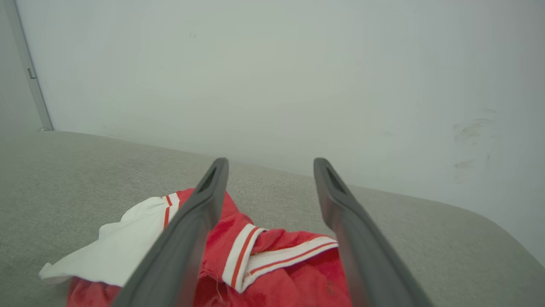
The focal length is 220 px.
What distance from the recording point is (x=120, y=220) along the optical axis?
0.837 ft

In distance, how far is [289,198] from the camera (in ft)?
1.17

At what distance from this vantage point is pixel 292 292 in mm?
161

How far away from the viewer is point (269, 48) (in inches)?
21.13

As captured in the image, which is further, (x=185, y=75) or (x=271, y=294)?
(x=185, y=75)

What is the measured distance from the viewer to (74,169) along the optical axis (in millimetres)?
361

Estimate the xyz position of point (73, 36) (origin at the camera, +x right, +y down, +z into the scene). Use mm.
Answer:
(-631, -371, 636)

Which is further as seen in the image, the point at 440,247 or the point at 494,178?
the point at 494,178

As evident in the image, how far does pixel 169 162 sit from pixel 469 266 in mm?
503

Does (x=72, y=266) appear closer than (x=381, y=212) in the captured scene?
Yes

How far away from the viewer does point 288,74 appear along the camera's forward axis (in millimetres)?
551

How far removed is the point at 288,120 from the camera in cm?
59.7

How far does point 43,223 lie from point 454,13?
795 mm

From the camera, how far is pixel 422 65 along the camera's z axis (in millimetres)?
487

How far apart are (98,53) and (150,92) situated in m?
0.21

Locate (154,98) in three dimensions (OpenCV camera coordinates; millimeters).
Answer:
(-367, -171, 657)

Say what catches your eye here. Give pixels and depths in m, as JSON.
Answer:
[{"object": "garment", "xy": [274, 269], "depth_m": 0.178}]

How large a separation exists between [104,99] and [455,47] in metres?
1.00
